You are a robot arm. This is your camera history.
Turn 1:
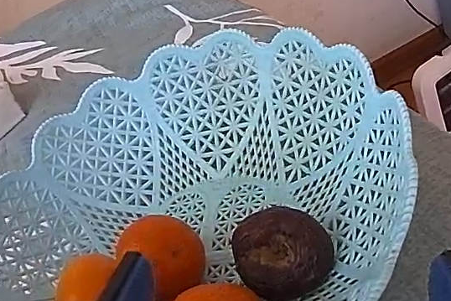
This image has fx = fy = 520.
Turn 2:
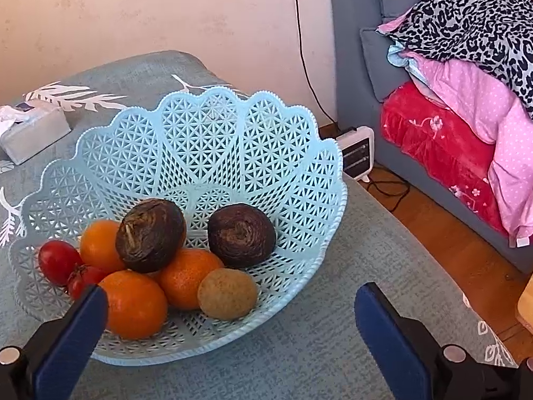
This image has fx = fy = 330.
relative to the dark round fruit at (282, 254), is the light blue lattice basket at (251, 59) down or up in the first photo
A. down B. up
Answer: B
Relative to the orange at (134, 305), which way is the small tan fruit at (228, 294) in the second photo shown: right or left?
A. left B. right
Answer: B
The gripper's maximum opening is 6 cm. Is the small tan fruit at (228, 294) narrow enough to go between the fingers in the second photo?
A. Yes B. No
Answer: A
